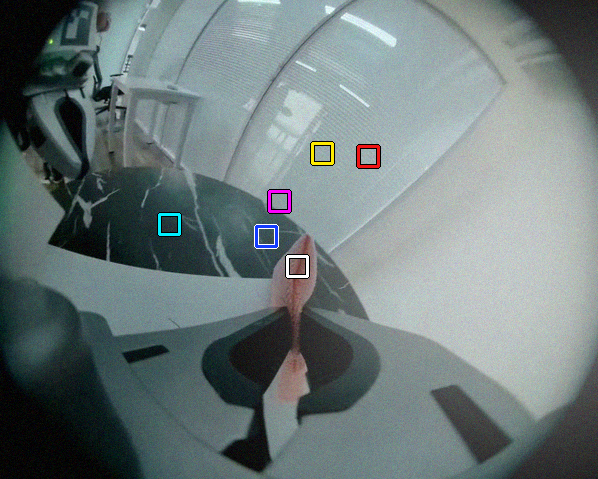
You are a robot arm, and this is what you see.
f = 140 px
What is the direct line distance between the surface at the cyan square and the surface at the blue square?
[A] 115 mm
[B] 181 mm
B
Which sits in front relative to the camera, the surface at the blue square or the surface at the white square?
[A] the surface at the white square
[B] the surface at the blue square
A
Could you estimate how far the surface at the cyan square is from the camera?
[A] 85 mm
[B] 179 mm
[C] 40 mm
B
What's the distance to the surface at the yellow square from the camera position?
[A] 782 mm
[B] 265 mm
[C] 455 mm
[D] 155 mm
A
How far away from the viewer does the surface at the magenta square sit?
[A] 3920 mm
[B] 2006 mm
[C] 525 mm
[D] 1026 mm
D
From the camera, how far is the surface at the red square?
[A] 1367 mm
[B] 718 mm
B
